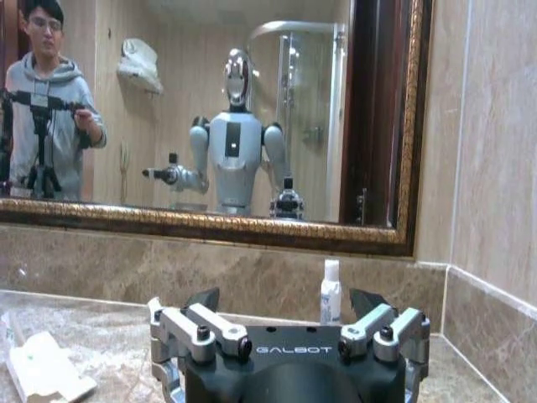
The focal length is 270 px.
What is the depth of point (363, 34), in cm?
125.3
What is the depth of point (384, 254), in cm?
62.9
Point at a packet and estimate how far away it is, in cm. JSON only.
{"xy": [47, 369], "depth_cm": 41.1}
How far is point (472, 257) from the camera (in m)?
0.558
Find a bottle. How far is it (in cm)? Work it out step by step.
Position in the image: (331, 290)
Edges: (320, 291), (340, 292)
Span in the image = √((340 − 320)² + (292 − 291)²) = 20 px
True span ≈ 3.7 cm
Depth = focal length × true span / span in the image = 270 × 3.7 / 20 = 50.0 cm
